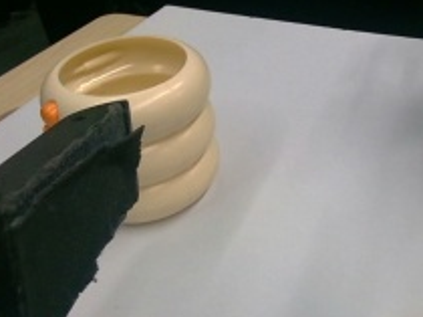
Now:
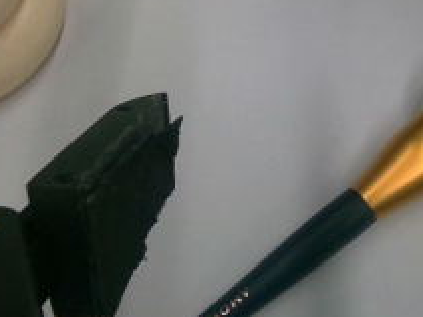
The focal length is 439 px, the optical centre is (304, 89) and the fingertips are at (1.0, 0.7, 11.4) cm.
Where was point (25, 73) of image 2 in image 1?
[176, 208]
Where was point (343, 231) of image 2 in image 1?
out of view
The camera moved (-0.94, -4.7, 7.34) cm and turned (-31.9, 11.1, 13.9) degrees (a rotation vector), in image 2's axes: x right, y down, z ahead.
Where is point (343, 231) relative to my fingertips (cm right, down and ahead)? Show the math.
Same point in image 1: out of view, so can't triangulate
Depth by eye: about 17.1 cm
Right of the camera = (x - centre x) * depth / focal length = (343 - 304) * 17.1 / 439 = 1.5 cm
Down from the camera = (y - centre y) * depth / focal length = (231 - 89) * 17.1 / 439 = 5.5 cm
From the fingertips = (right, down, depth) - fingertips = (1.5, 5.5, 17.1) - (1.0, 0.7, 11.4) = (0.5, 4.8, 5.7) cm
Between the fingers? no
